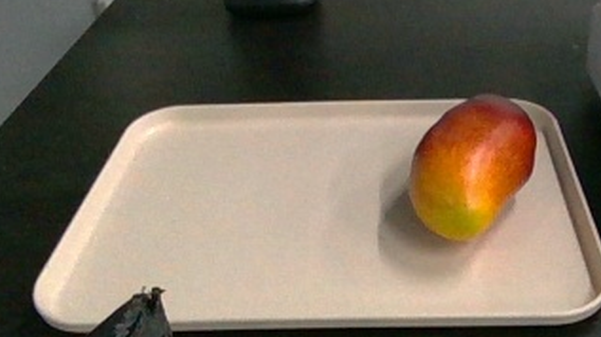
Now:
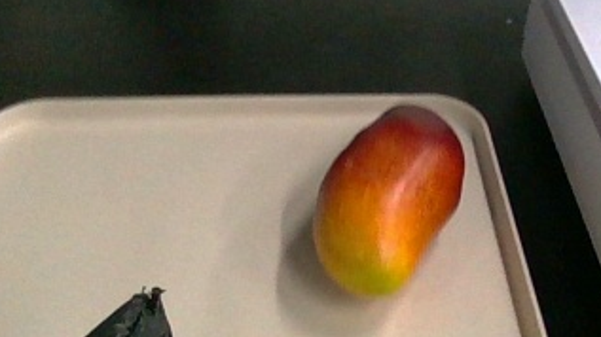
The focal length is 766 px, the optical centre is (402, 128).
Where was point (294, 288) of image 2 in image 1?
[394, 240]
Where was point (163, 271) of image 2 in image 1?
[285, 228]
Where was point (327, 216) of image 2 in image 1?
[420, 171]
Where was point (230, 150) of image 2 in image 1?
[335, 142]
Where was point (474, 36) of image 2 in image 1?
[544, 58]
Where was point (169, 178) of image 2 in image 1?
[285, 163]
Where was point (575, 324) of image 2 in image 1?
out of view
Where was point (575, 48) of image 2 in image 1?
out of view
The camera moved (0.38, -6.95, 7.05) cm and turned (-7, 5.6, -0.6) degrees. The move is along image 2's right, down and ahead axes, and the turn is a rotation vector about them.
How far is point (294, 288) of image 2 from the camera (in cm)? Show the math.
In image 1: (394, 240)
Lens distortion: small
Corrected for the turn = (394, 240) rotated by (7, -5.6, 0.6) degrees = (319, 145)
Disparity in y = 145 - 288 = -143 px
Pixels from centre = 145 - 128 = 17 px
Depth = (focal length * move down - pixels from centre * move ahead) / disparity = (766 * (-6.95) - 17 * 7.05) / (-143) = (-5323.7 - 119.85) / (-143) = -5443.55 / (-143) = 38.1 cm
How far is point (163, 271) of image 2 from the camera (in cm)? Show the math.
In image 1: (285, 228)
Lens distortion: small
Corrected for the turn = (285, 228) rotated by (7, -5.6, 0.6) degrees = (208, 133)
Disparity in y = 133 - 271 = -138 px
Pixels from centre = 133 - 128 = 5 px
Depth = (focal length * move down - pixels from centre * move ahead) / disparity = (766 * (-6.95) - 5 * 7.05) / (-138) = (-5323.7 - 35.25) / (-138) = -5358.95 / (-138) = 38.8 cm
